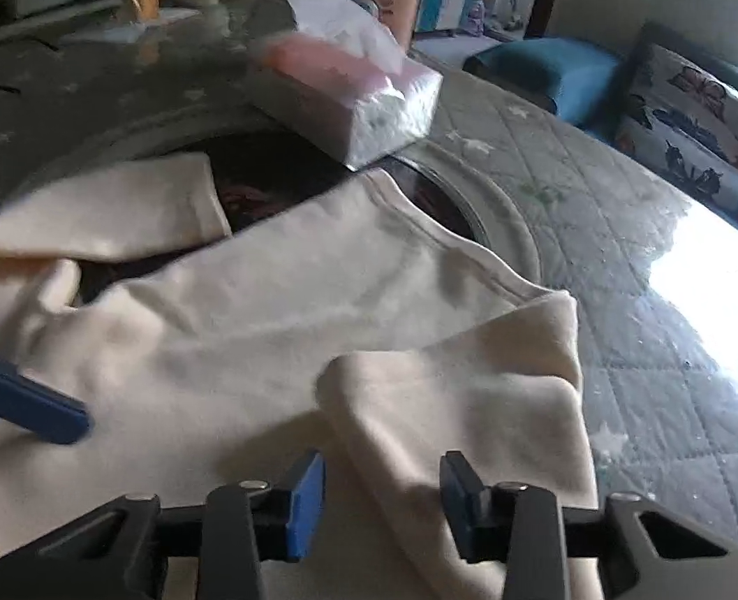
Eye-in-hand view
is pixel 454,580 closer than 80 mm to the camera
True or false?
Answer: false
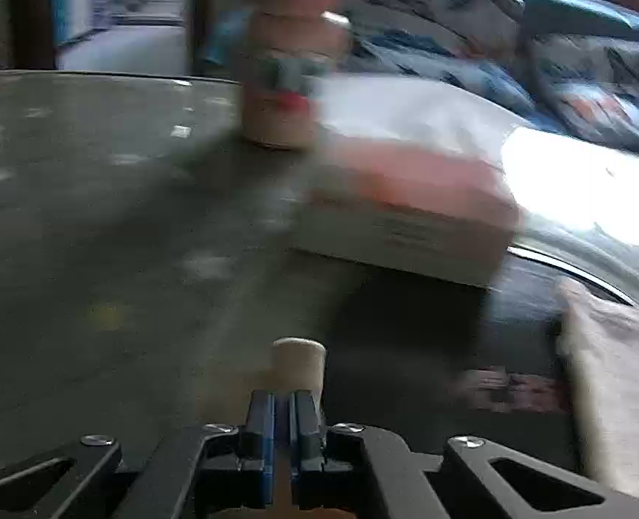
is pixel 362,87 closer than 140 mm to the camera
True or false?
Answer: false
